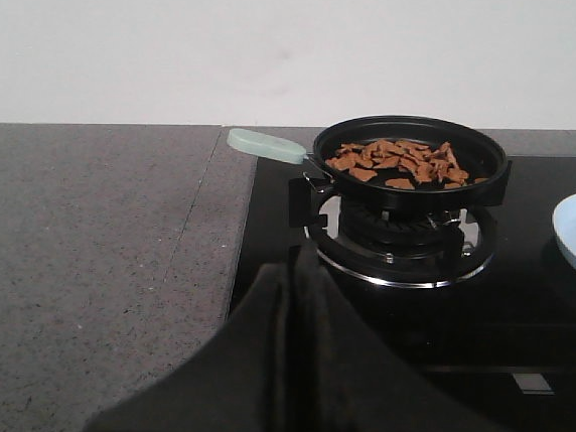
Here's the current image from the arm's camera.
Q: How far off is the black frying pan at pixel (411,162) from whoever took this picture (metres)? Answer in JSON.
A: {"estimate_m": 0.438}
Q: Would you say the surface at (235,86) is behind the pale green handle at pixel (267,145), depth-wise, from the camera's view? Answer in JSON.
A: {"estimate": true}
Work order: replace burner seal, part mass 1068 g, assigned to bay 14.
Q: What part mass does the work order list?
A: The listed part mass is 1068 g.
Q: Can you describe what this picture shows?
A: A black pan with a pale green handle, holding brown pieces of food, sits on a stove burner beside a speckled countertop.
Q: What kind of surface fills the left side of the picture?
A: It is a speckled, greyish-brown countertop.
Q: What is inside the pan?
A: Brown pieces of food
